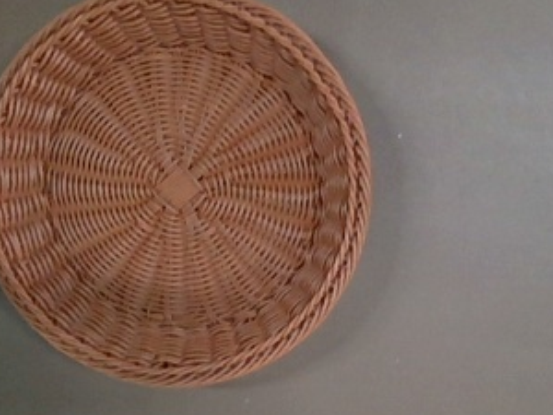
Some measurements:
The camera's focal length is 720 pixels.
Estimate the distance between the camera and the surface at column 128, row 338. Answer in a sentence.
The surface at column 128, row 338 sits about 21.9 inches away.
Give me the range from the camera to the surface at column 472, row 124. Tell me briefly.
About 22.1 inches from the camera.
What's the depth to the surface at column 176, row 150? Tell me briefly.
About 22.4 inches from the camera.
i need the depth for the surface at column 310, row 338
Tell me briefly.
Approximately 22.7 inches.
